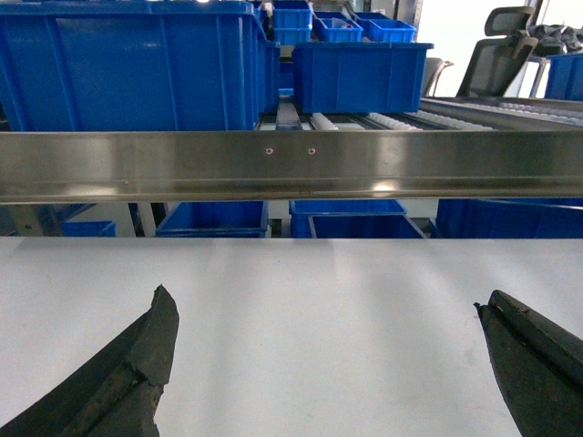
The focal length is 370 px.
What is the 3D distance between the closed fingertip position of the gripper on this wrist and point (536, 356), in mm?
47

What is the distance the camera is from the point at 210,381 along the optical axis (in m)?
0.37

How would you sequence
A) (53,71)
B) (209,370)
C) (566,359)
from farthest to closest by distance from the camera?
(53,71) > (209,370) > (566,359)

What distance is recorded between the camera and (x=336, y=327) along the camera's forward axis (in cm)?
43.9

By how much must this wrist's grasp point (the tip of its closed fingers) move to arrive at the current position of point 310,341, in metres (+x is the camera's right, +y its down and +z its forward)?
(0.001, 0.107, 0.318)

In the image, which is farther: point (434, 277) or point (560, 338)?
point (434, 277)

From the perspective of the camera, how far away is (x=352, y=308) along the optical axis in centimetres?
46.6

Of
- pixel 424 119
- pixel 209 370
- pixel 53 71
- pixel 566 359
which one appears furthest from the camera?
pixel 424 119

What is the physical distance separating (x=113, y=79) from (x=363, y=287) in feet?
1.38

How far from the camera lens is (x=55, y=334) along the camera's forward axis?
0.42 meters

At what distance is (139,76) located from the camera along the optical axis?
464 millimetres

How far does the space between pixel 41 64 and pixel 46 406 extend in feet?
1.74

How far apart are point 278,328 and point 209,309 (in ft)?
0.30

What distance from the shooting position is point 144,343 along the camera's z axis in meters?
0.09

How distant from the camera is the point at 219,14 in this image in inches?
17.11

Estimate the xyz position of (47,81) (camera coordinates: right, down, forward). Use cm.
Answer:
(-32.0, -18.4, 46.4)

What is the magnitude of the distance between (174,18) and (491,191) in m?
0.49

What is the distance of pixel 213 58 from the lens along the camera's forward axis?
0.46 m

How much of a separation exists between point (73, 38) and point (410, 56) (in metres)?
0.76

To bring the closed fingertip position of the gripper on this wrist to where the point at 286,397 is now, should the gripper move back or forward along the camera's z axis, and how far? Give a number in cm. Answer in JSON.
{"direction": "forward", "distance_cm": 25.7}

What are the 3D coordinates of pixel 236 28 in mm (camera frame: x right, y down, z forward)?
(-79, -241, 447)

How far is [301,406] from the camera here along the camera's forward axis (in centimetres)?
35.0

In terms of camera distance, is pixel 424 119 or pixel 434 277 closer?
pixel 434 277

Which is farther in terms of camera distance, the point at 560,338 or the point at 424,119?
the point at 424,119

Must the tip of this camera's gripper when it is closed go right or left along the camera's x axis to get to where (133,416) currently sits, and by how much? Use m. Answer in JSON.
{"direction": "left", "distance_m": 0.047}

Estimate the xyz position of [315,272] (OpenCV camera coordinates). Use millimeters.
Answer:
(20, 65, 526)

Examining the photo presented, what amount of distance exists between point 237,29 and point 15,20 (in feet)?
0.84
